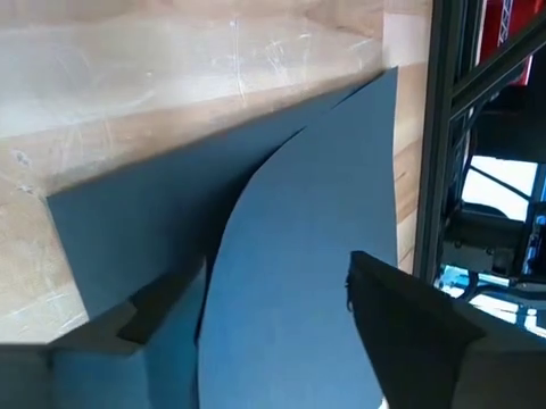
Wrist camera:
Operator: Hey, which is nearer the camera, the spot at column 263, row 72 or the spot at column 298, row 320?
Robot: The spot at column 263, row 72
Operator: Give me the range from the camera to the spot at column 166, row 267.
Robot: Roughly 13.2cm
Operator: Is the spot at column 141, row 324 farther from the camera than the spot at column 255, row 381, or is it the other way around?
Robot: The spot at column 255, row 381
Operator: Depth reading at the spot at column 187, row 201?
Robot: Roughly 13.4cm
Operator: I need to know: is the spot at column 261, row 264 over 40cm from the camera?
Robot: No
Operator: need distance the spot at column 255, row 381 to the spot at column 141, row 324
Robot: Roughly 14.5cm
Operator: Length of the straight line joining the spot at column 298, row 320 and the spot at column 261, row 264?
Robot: Roughly 5.8cm
